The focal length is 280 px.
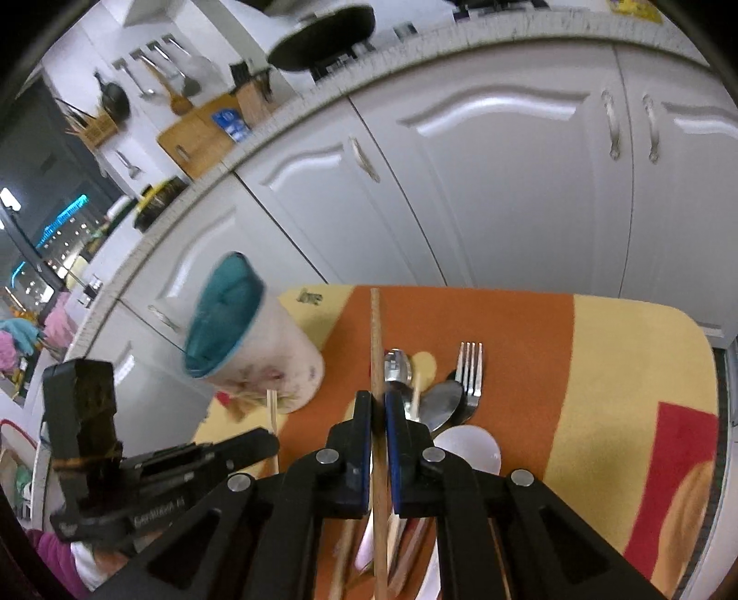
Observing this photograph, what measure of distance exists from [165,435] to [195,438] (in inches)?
15.36

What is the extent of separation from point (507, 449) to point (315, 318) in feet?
0.93

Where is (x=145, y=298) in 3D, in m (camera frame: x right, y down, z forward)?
(-0.554, -0.071, 0.532)

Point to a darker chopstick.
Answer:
(376, 342)

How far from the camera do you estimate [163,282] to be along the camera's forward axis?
56.8 cm

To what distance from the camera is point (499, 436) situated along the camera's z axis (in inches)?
7.20

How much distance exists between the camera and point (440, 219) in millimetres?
549

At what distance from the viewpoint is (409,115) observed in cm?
37.2

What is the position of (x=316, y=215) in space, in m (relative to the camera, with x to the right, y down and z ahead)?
(-0.147, -0.298, 0.710)

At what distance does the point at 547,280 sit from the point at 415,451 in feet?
1.98

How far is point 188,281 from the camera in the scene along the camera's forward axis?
62.3 centimetres

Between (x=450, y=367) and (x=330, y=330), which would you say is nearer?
(x=450, y=367)

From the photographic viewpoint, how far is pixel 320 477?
0.239 feet

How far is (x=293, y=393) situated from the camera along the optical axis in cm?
27.6

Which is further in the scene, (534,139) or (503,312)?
(534,139)

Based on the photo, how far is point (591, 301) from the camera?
19.8cm

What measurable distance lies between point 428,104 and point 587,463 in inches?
19.38

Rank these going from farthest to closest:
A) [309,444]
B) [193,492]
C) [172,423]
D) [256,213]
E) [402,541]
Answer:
1. [256,213]
2. [172,423]
3. [309,444]
4. [402,541]
5. [193,492]
